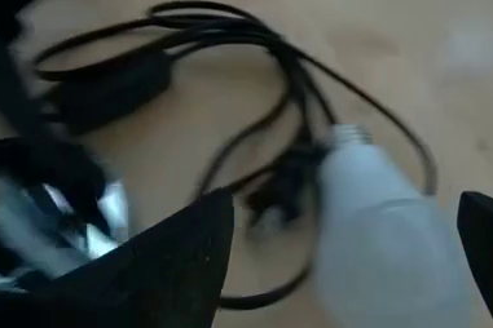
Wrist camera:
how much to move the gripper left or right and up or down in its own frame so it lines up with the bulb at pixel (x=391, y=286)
Right 0.8 inches, then down 1.8 inches.
